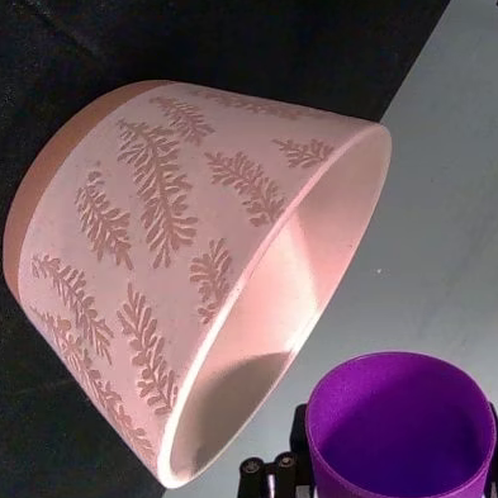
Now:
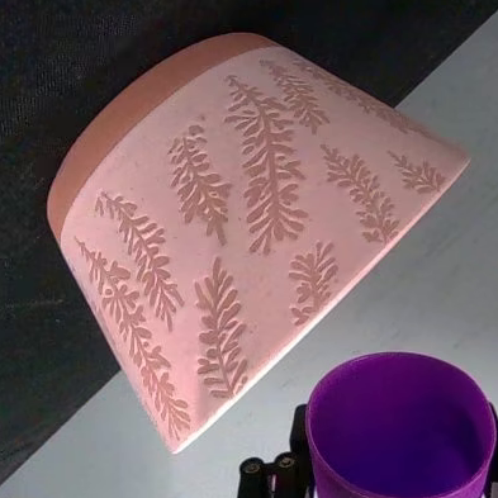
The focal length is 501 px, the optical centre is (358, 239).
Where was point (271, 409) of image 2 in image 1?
hidden
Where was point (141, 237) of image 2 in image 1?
[69, 286]
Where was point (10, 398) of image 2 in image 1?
[76, 484]
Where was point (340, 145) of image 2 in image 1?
[223, 148]
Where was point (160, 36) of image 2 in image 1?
[46, 104]
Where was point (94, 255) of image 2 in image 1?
[44, 316]
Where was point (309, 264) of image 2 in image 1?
[206, 263]
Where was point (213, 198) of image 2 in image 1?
[116, 230]
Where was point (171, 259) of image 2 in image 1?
[95, 297]
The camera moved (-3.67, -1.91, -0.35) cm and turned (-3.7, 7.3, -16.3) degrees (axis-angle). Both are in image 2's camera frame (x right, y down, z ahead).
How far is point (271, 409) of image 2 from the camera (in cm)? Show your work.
Match in image 1: hidden, so can't triangulate
Depth by eye ≈ 73.0 cm
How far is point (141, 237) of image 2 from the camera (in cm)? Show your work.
Match in image 1: (69, 286)
Lens distortion: small
With the camera's turn undone = (69, 286) rotated by (3.7, -7.3, 16.3) degrees = (-20, 157)
Shift in x = -20 − 141 = -161 px
Pixels from centre = -20 − 358 = -378 px
Depth = (focal length × move right − pixels from centre × move ahead) / shift = (501 × (-3.67) − (-378) × (-0.35)) / (-161) = (-1838.67 − 132.3) / (-161) = -1970.97 / (-161) = 12.2 cm
